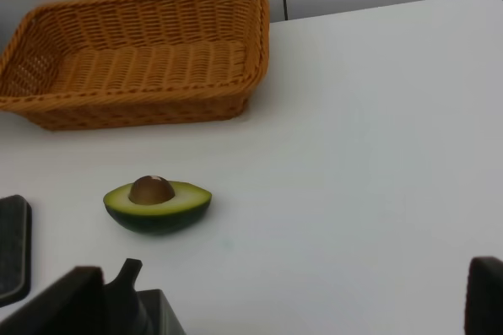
### Please say if the halved avocado is on the left or right of the tool.
Left.

### how far away is the halved avocado from the camera in this shot
Approx. 0.427 meters.

